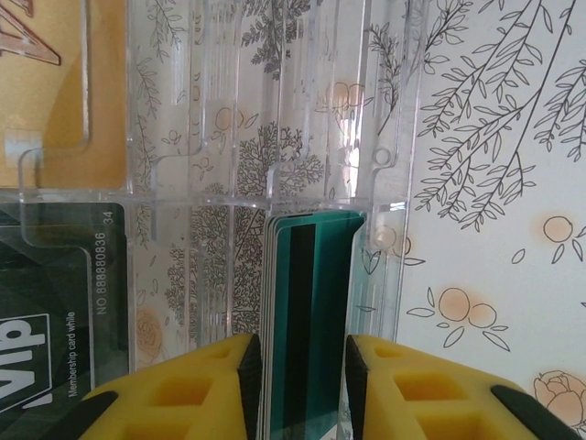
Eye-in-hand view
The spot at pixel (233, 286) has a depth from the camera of 7in.
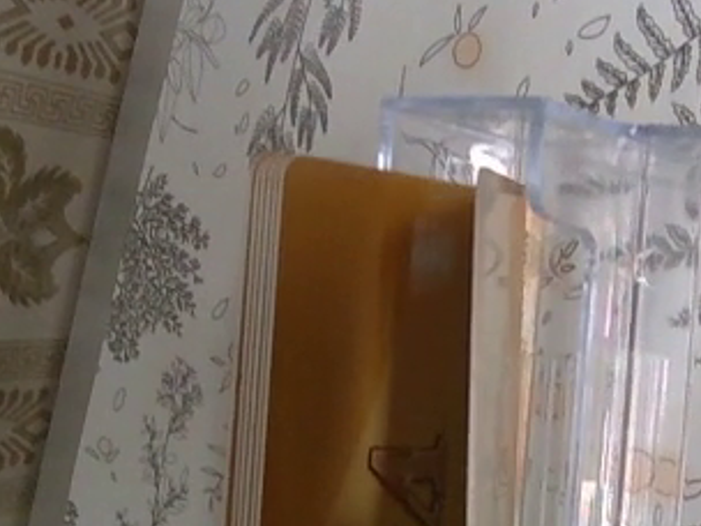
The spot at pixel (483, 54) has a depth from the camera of 9in.
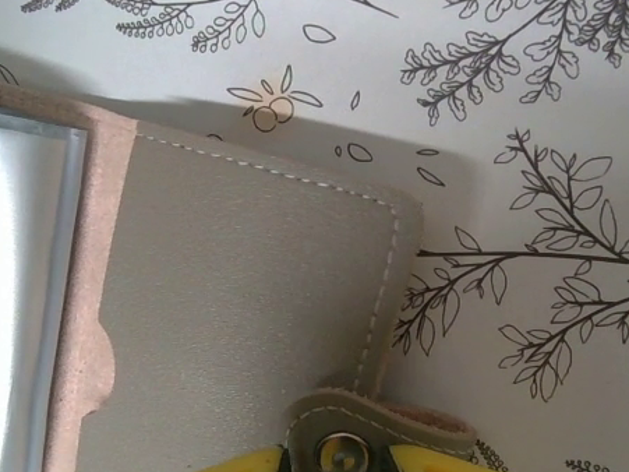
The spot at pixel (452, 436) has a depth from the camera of 4in.
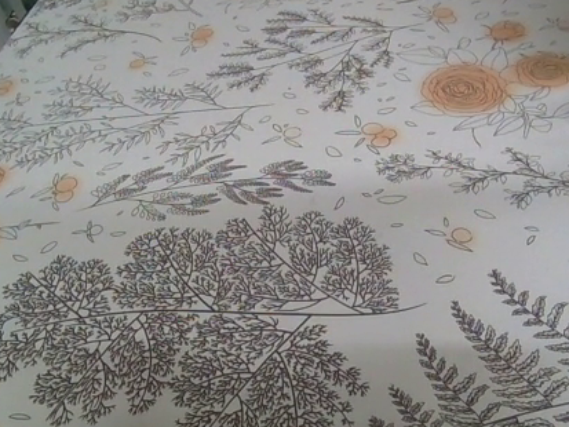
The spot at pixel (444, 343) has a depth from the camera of 7in.
